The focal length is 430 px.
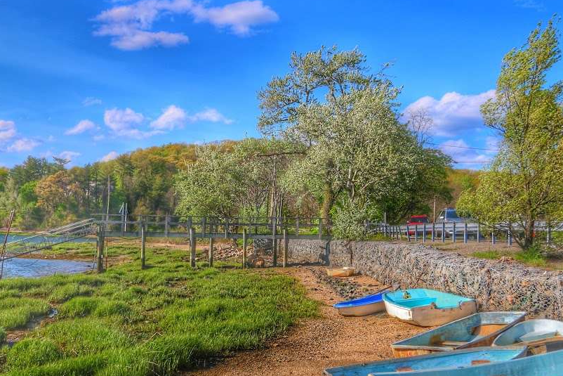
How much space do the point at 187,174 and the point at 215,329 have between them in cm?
2774

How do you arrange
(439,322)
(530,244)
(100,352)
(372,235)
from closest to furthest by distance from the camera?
(100,352), (439,322), (530,244), (372,235)

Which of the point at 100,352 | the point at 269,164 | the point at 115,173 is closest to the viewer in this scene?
the point at 100,352

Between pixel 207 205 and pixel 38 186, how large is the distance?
37.5 ft

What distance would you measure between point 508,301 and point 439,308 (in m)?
1.40

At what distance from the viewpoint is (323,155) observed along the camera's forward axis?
24885mm

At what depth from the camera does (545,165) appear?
11396 mm

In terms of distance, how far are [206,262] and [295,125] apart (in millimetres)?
10625

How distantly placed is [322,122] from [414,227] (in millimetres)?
8080

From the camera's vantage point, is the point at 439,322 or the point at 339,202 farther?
the point at 339,202

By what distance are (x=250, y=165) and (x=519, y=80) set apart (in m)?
23.4

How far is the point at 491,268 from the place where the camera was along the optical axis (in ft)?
33.0

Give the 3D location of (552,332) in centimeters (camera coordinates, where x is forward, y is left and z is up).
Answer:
(695, -444, -237)

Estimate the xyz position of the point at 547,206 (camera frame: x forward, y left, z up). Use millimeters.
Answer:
(11533, -7152, -512)

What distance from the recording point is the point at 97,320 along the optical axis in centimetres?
1005

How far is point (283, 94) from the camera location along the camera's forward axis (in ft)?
96.7

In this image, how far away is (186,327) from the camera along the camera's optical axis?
30.5ft

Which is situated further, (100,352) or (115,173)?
(115,173)

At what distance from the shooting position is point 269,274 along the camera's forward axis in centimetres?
2154

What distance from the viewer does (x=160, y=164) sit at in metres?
70.0

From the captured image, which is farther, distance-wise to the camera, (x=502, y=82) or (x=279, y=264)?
(x=279, y=264)

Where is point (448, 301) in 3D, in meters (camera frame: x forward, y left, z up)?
(10.14, -3.96, -2.70)

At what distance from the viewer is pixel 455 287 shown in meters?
11.2
